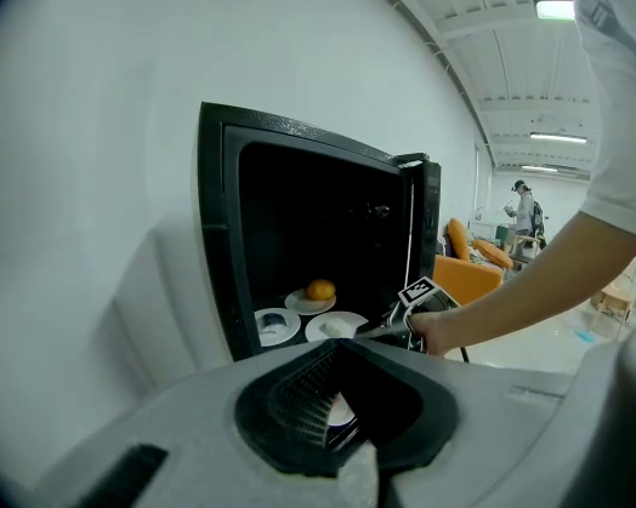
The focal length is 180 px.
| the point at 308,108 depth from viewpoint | 59.5 centimeters. |
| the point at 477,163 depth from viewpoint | 233.6 centimeters. |
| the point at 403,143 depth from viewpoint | 99.2 centimeters. |
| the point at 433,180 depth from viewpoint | 31.4 centimeters. |
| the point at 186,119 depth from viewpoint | 37.6 centimeters. |
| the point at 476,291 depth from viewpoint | 112.0 centimeters. |
